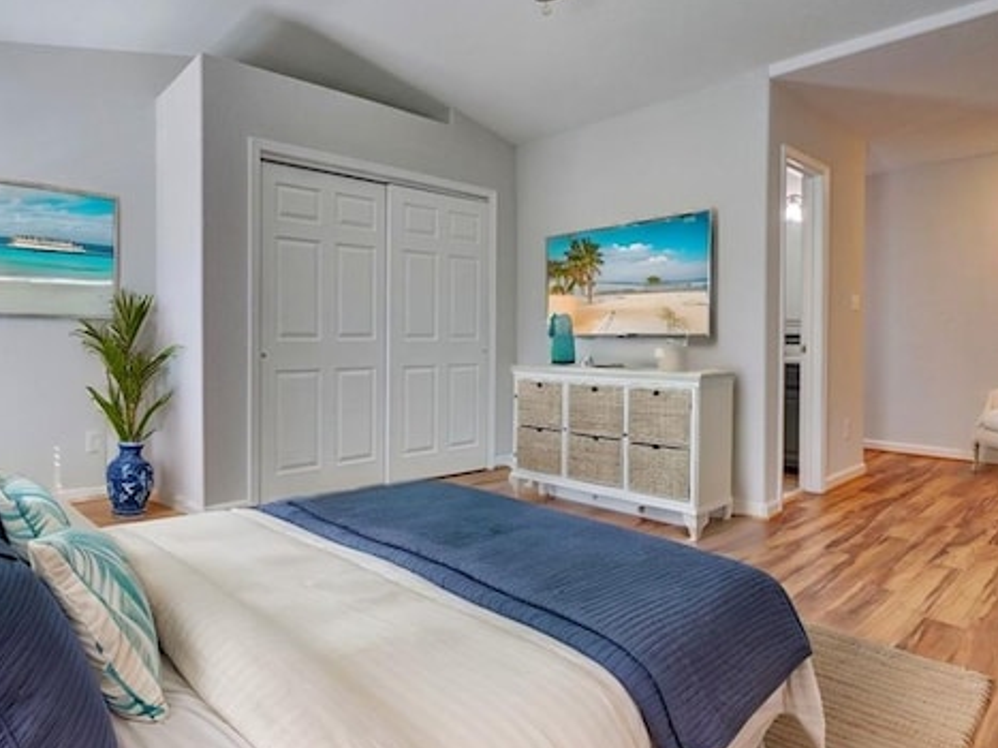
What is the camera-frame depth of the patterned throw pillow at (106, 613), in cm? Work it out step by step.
Edge pixels: (59, 530), (163, 718)
Actual size across the view ≈ 30.1 cm
Size in the image = √((163 - 59)² + (718 - 530)²) = 215 px
Focal length ≈ 650 px
Depth = focal length · actual size / size in the image = 650 · 30.1 / 215 = 91.0 cm
